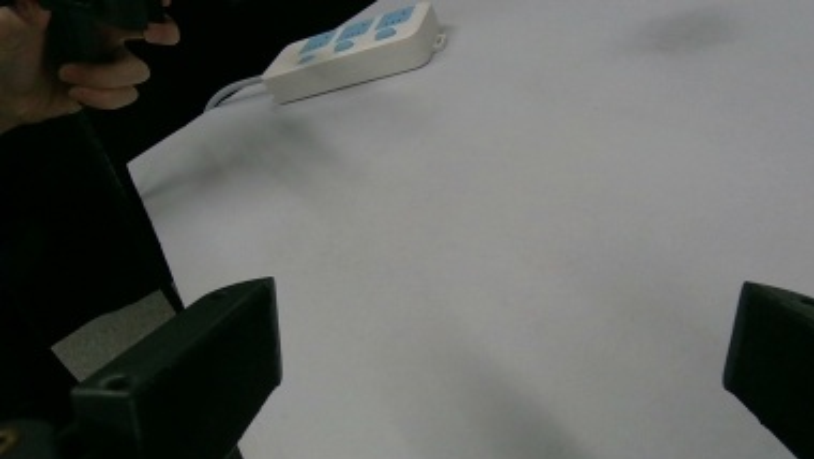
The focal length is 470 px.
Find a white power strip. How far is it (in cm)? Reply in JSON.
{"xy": [382, 46], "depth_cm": 37.8}
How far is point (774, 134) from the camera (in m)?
0.21
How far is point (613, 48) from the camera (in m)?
0.30
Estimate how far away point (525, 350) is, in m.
0.18
